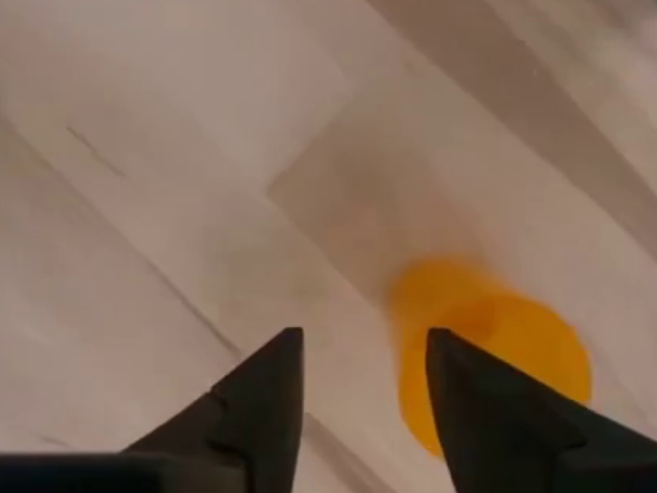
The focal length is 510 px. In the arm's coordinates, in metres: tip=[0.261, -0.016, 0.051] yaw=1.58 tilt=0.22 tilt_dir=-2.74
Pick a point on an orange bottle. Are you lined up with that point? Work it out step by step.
Orange bottle: pixel (445, 295)
Where the gripper would land: (371, 284)
Gap right in the image ≈ 0.026 m
Gap up in the image ≈ -0.003 m
Image right, in the arm's axes = (cos(yaw), sin(yaw)) = (cos(1.58), sin(1.58)) = (-0.009, 1.000)
Image up, in the arm's axes = (-sin(yaw), cos(yaw)) = (-1.000, -0.009)
Move = gap right · image right + gap up · image up = 0.026 · (-0.009, 1.000) + (-0.003) · (-1.000, -0.009) = (0.003, 0.026) m
Goal = tip + move = (0.261, -0.016) + (0.003, 0.026) = (0.264, 0.010) m
Distance to move = √(0.003² + 0.026²) = 0.026 m
Lined up (within 0.02 m)? 0.026 ≥ 0.02, so no
